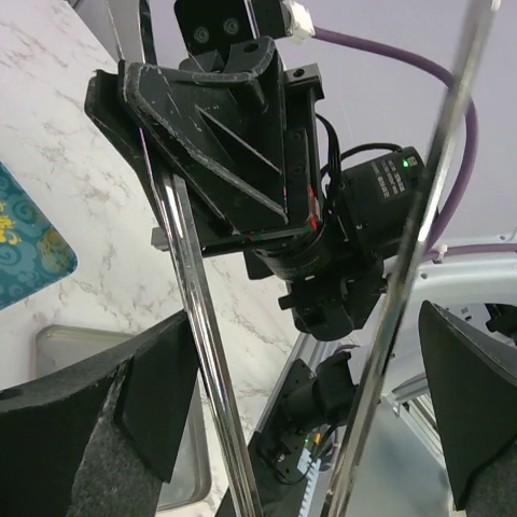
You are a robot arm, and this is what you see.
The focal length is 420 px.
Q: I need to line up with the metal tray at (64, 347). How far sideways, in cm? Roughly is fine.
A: Should be 25 cm left.
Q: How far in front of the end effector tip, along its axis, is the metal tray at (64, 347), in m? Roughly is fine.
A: Approx. 0.12 m.
